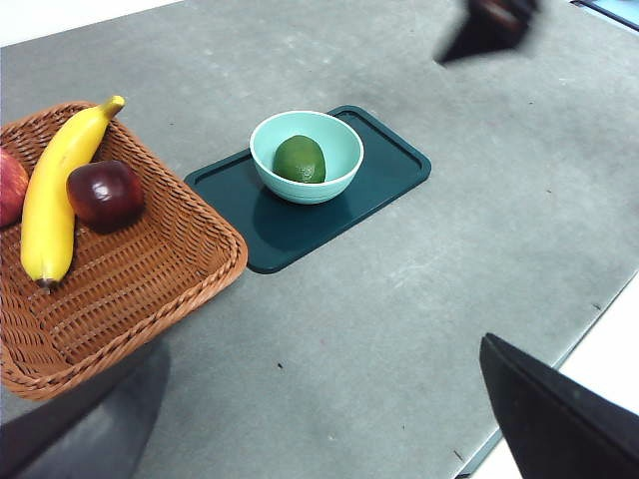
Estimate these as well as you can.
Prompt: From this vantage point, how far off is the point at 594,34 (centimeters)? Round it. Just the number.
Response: 83

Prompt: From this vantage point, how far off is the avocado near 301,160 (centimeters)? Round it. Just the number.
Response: 48

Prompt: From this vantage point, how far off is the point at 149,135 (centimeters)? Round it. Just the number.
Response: 56

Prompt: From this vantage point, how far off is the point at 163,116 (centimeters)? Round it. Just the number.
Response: 58

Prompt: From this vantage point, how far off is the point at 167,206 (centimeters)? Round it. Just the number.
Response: 44

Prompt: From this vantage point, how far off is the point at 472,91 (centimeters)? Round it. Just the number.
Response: 68

